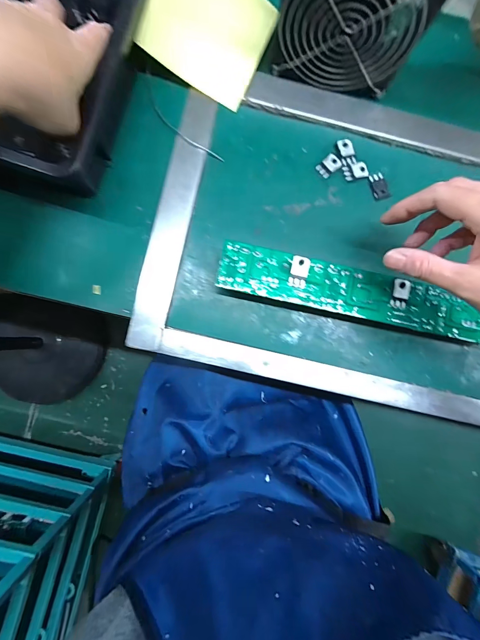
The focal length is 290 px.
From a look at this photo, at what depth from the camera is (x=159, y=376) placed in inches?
16.88

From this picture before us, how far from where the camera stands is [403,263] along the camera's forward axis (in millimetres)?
217

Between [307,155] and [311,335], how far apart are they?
0.185 meters

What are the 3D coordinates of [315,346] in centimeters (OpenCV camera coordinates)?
(7.5, 2.6, 29.0)

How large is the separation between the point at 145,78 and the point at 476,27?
1.007ft

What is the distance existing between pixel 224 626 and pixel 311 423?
244 mm

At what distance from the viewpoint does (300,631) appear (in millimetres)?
147

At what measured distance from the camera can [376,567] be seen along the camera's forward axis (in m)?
0.199

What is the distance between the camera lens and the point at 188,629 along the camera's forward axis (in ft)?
0.504

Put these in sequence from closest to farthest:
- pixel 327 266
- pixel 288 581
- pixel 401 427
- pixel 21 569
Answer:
pixel 288 581, pixel 327 266, pixel 21 569, pixel 401 427

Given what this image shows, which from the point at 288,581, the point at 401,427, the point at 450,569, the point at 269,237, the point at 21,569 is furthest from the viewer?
the point at 401,427

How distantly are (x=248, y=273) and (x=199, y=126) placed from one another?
0.161 meters

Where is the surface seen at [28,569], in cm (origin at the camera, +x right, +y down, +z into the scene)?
(-37.3, 44.0, 51.5)

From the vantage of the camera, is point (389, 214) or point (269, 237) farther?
point (269, 237)

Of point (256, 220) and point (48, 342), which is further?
point (48, 342)

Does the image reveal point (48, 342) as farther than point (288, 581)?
Yes

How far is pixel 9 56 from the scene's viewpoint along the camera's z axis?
0.146m

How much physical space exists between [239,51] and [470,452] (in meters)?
1.372

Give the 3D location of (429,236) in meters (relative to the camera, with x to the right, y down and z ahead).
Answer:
(0.159, -0.070, 0.245)

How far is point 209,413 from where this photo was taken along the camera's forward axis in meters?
0.362

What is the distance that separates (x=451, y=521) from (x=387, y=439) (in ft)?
1.081

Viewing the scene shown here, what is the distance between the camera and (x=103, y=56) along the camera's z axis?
224 mm

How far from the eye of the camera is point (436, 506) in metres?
1.117
